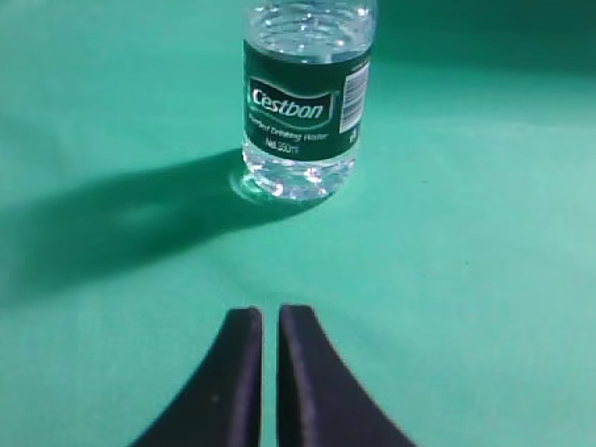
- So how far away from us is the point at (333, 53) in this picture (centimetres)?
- Roughly 26.2 centimetres
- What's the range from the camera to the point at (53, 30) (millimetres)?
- Roughly 463 millimetres
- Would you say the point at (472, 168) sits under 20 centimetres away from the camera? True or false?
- False
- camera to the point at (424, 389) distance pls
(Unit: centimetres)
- Roughly 25.9 centimetres
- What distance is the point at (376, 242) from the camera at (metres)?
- Roughly 0.316 metres
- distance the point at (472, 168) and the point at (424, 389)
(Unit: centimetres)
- Roughly 14.8 centimetres
